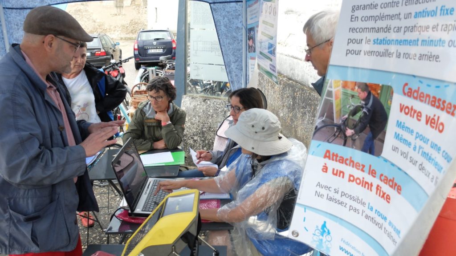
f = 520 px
Input: How wide should I open the fingers to get around the white bucket hat at (259, 133), in m? Just the number.
Output: 0.28
Input: Which is larger when measured along its greatest length, the flat cap at (54, 23) or the laptop computer?
Output: laptop computer
Input: What's farther from the viewpoint: the green folder or the white bucket hat at (259, 133)?
Output: green folder
Input: how far away is the flat cap at (54, 23) from the laptop computer at (136, 181)
Give it in m. Just the number.
Output: 0.89
Input: In terms of depth, which comes first from the camera: the laptop computer or the flat cap at (54, 23)?
Output: flat cap
